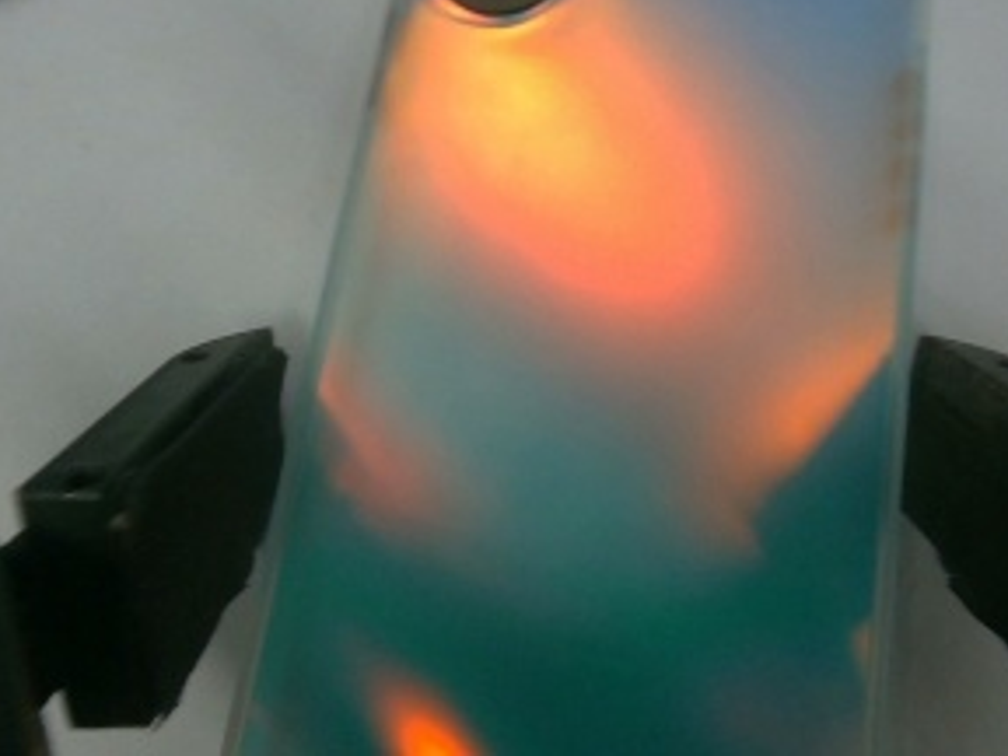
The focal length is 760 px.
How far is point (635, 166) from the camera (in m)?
0.11
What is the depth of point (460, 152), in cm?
9.9
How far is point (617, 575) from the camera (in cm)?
8.4
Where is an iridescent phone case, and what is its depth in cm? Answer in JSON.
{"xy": [586, 516], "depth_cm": 8.5}
